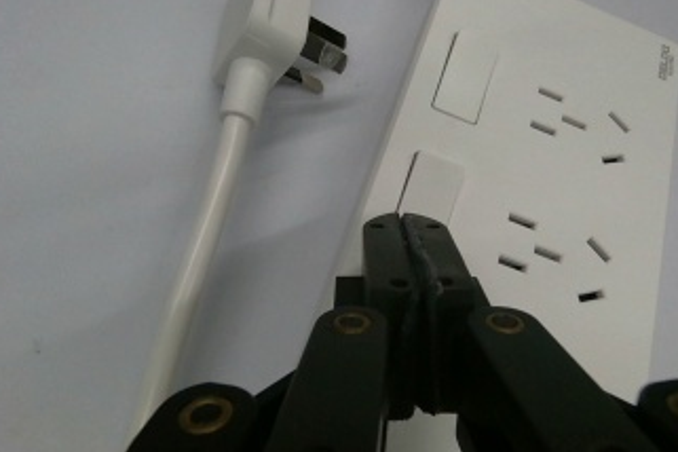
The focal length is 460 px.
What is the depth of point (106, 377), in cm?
11.8
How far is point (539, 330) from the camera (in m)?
0.072
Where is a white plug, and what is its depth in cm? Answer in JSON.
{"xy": [271, 32], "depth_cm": 11.9}
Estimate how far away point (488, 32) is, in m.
0.141
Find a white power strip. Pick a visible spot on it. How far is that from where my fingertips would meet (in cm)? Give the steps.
Where the fingertips would meet: pixel (410, 257), depth ~ 11.2 cm
White power strip: pixel (526, 153), depth ~ 13.1 cm
Forward = object depth - fingertip depth = 13.1 - 11.2 = 1.9 cm
Right of the fingertips ~ 3.5 cm
Down from the fingertips ~ -2.9 cm
Total distance = sqrt(forward**2 + right**2 + down**2) = sqrt(1.9**2 + 3.5**2 + (-2.9)**2) = 4.9 cm
